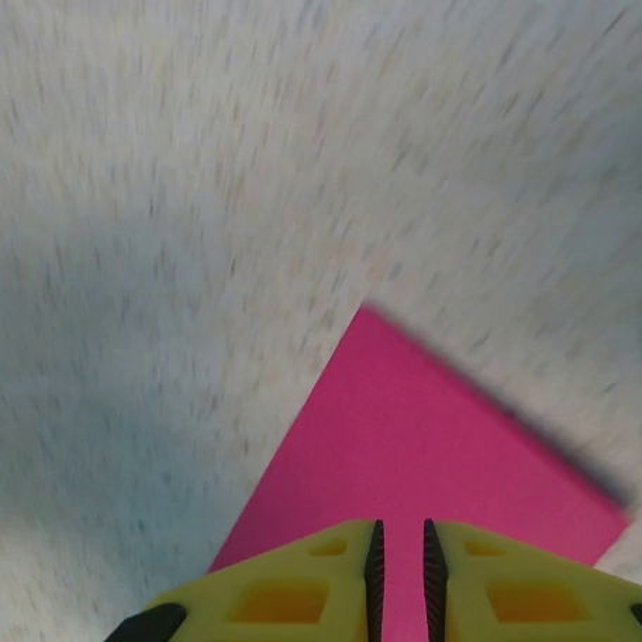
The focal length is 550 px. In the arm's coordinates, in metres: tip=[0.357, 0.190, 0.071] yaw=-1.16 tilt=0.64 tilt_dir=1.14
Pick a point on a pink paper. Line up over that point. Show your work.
Pink paper: at (396, 442)
Where the gripper would land: (509, 469)
Offset right in the picture ≈ -0.035 m
Offset up in the picture ≈ 0.005 m
Picture right, in the arm's axes = (cos(yaw), sin(yaw)) = (cos(-1.16), sin(-1.16)) = (0.399, -0.917)
Picture up, in the arm's axes = (-sin(yaw), cos(yaw)) = (0.917, 0.399)
Move = offset right * picture right + offset up * picture up = -0.035 * (0.399, -0.917) + 0.005 * (0.917, 0.399) = (-0.009, 0.034) m
Target = tip + move = (0.357, 0.190) + (-0.009, 0.034) = (0.348, 0.224) m
Length of the move = sqrt((-0.009)^2 + 0.034^2) = 0.035 m
Already lined up (within 0.02 m)? 0.035 >= 0.02, so no
